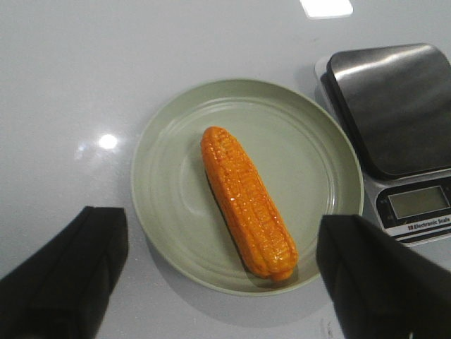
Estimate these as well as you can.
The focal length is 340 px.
<question>Taking the plate at pixel [170, 212] as reference, does the scale at pixel [394, 114] lie to the right or left of it in the picture?</question>
<answer>Right</answer>
<question>Quick one: the corn narrower than 5.7 cm?</question>
<answer>Yes</answer>
<question>Which horizontal direction does the corn take toward the scale at pixel [394, 114] in this image, right or left?</question>
<answer>Right</answer>
<question>Tell me if the scale at pixel [394, 114] is up or down from the corn in this photo.</question>
<answer>Up</answer>
